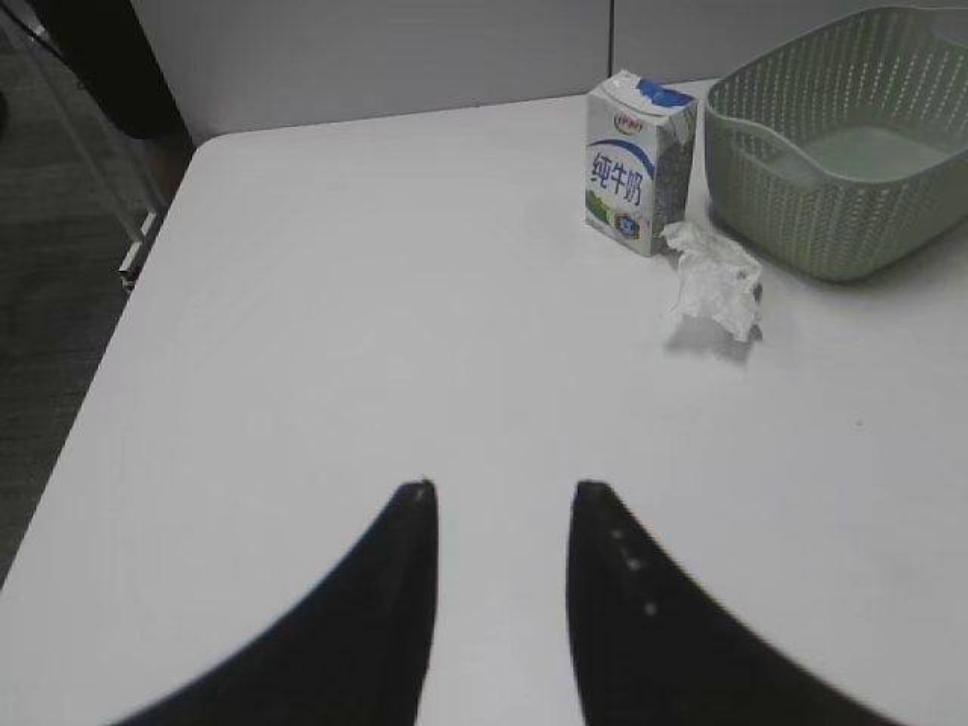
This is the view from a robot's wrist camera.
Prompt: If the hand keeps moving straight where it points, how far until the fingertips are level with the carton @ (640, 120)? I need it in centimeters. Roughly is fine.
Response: 39 centimeters

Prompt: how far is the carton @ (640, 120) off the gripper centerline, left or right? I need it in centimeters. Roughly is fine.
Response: Right 9 centimeters

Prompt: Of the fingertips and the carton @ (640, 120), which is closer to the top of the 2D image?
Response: The carton @ (640, 120)

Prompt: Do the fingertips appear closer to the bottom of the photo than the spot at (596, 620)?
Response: No

